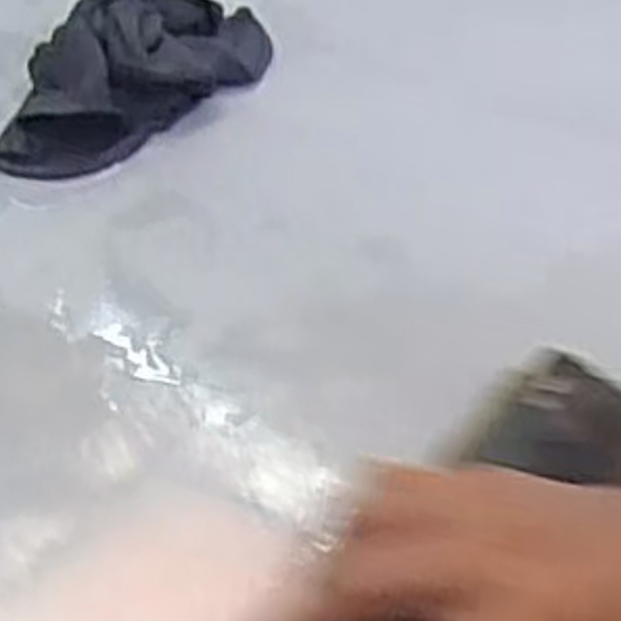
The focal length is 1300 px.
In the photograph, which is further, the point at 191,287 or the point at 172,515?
the point at 191,287

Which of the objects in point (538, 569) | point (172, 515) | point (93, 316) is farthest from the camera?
point (93, 316)

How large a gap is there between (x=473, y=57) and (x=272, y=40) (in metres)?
0.122

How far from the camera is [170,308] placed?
1.785 ft

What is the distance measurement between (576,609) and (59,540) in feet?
0.600

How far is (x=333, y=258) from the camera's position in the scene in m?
0.598

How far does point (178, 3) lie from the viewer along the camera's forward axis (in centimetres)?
67.5

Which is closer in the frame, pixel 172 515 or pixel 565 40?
pixel 172 515

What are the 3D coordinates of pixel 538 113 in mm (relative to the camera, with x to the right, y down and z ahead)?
(128, -111, 744)

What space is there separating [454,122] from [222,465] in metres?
0.298

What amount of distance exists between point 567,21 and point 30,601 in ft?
1.744

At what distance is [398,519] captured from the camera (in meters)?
0.417

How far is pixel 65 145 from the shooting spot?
23.89 inches

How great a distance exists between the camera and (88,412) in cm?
50.0

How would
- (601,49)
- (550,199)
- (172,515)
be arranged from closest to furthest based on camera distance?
(172,515), (550,199), (601,49)

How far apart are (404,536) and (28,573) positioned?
0.137 m

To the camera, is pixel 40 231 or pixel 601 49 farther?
pixel 601 49

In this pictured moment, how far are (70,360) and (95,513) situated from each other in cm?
6.9

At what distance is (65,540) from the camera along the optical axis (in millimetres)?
467

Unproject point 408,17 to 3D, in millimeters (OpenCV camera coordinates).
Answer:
(58, -173, 768)

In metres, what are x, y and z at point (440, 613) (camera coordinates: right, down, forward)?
(0.038, 0.089, 0.395)

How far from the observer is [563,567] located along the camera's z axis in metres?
0.400

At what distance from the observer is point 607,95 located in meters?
0.764
